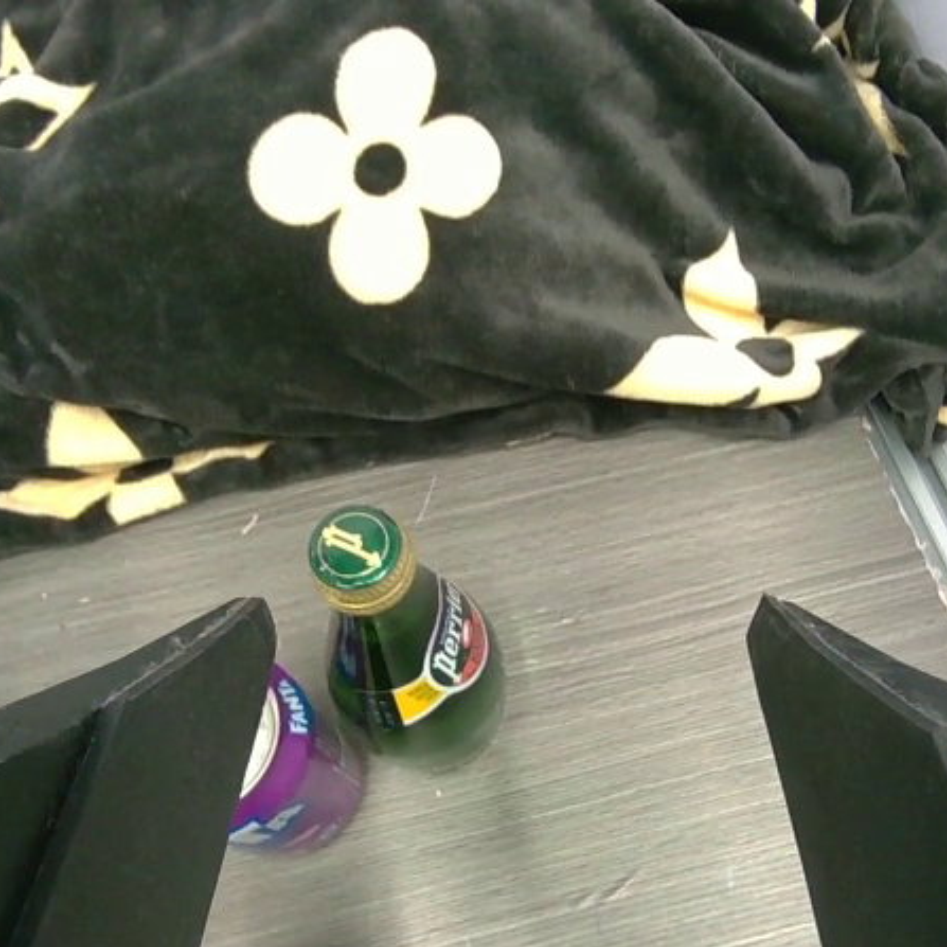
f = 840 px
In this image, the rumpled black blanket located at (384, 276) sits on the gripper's left.
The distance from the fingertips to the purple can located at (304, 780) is 170 millimetres.
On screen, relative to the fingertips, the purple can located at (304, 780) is lower.
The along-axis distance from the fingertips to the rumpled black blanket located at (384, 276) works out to 222 millimetres.
